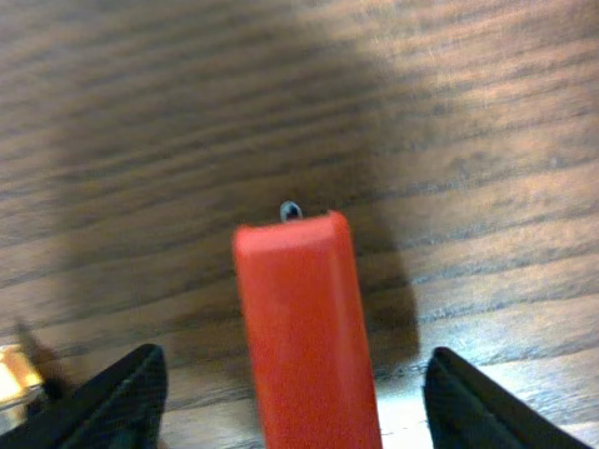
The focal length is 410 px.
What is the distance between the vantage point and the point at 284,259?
0.072 metres

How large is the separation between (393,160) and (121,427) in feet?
0.269

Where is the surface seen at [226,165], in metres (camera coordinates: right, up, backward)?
(-0.018, 0.014, -0.100)

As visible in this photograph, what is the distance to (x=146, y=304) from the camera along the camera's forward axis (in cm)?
10.3

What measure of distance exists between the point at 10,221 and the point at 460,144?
0.114m

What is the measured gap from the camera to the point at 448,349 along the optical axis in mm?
95

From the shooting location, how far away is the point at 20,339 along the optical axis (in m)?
0.103

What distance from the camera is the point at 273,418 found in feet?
0.232

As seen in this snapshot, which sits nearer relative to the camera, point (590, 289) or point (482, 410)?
point (482, 410)

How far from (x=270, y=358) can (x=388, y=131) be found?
60 mm

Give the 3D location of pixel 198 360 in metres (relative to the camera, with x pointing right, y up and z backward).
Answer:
(-0.026, -0.035, -0.104)

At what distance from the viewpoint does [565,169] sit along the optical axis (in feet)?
0.329

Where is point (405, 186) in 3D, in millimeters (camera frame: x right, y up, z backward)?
(26, 9, -100)

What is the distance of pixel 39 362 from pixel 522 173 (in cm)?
13.2

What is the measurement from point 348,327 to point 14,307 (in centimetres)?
8.8

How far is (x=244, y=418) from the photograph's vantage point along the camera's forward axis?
10.5 cm

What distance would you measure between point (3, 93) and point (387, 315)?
111 millimetres

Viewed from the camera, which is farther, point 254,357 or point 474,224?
point 474,224

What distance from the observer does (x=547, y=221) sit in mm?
101

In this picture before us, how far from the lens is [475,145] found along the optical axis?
10.0 cm
